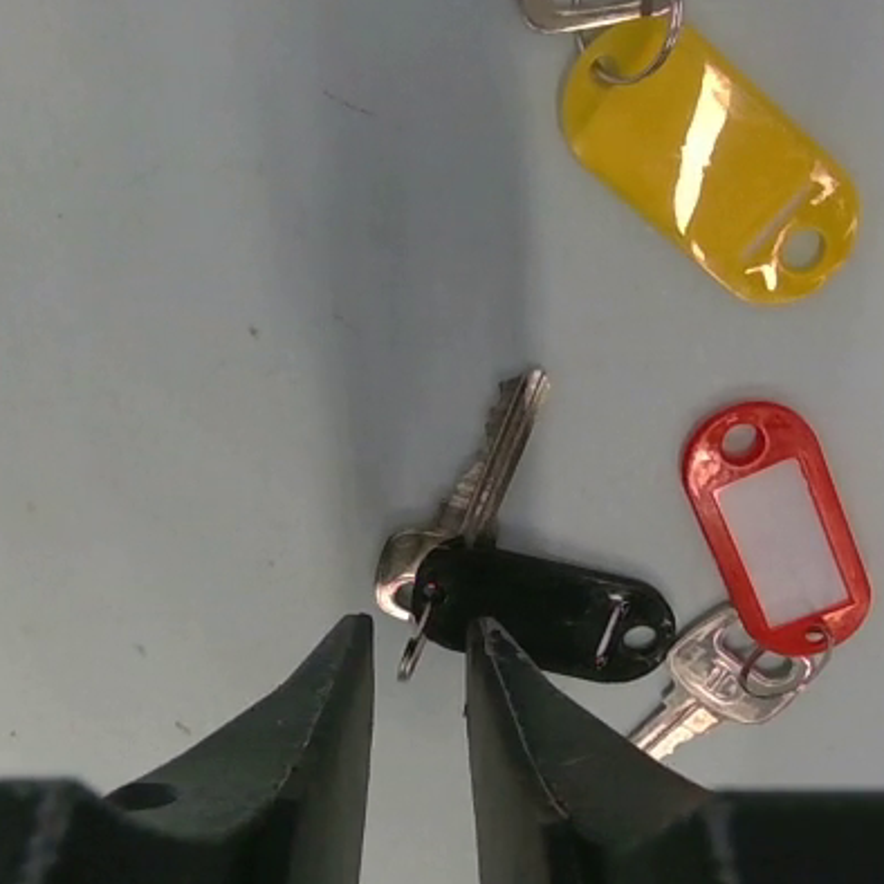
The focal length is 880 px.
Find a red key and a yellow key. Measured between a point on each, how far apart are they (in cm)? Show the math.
Red key: pixel (757, 474), depth ≈ 14.5 cm
Yellow key: pixel (687, 140), depth ≈ 12.4 cm
Difference across the image ≈ 4.9 cm
Depth difference = 14.5 − 12.4 = 2.1 cm
Distance = √(difference across the image² + depth difference²) = √(4.9² + 2.1²) = 5.3 cm
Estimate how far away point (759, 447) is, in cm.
14.4
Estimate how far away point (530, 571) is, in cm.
15.8
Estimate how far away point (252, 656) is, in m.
0.176
